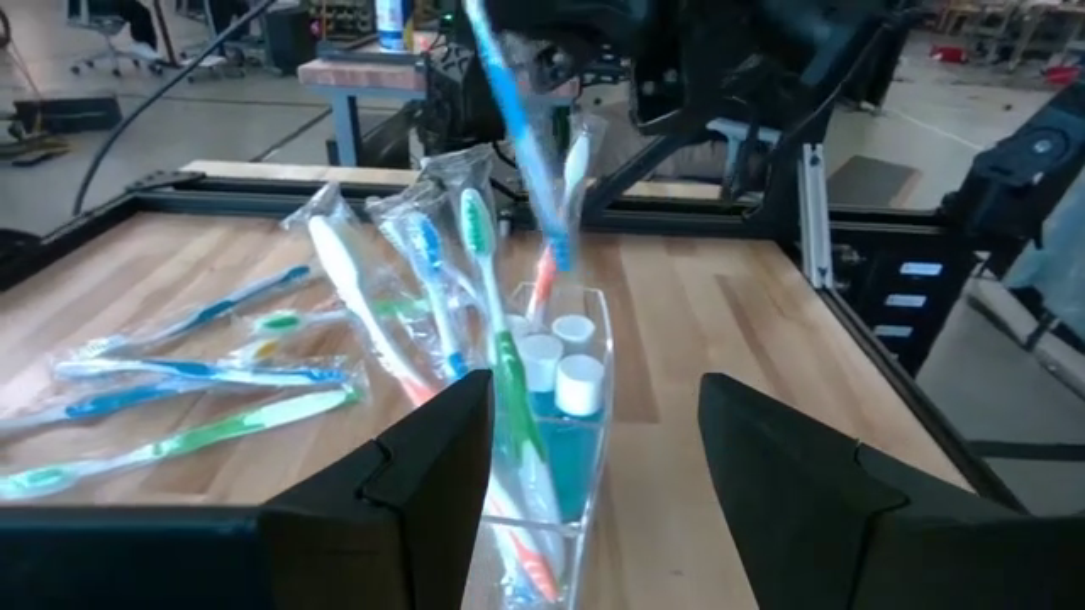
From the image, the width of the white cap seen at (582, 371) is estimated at 2 cm.
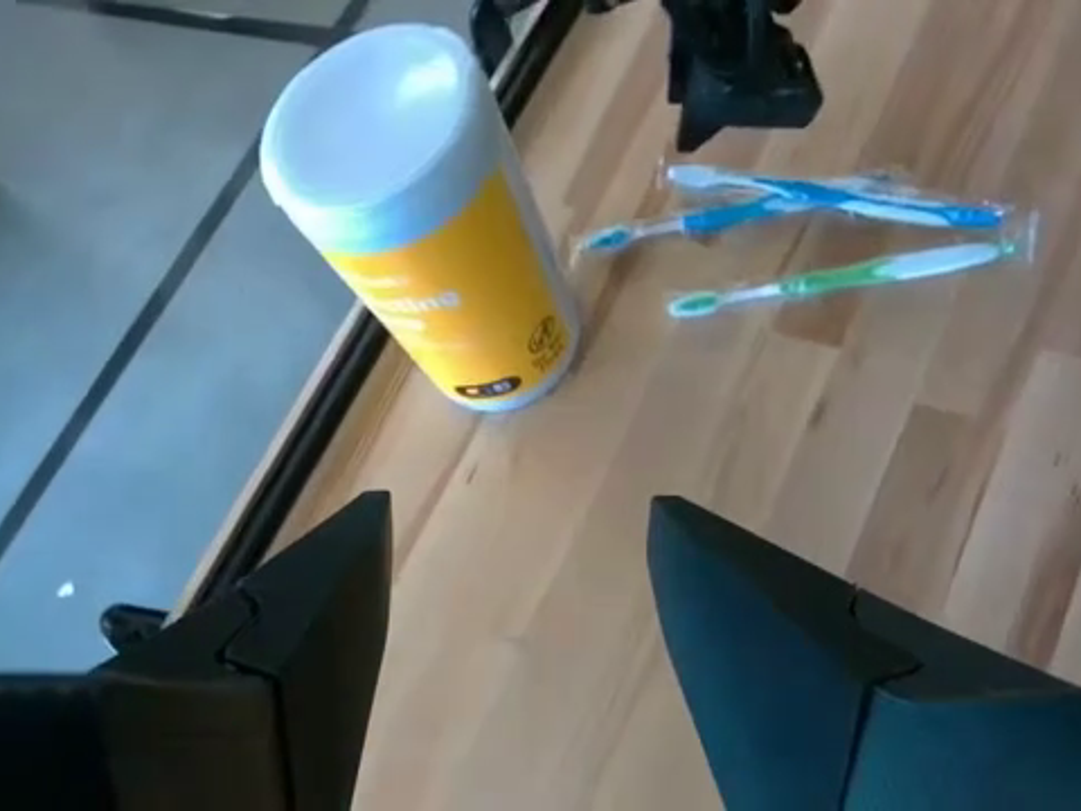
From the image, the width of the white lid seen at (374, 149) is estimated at 10 cm.
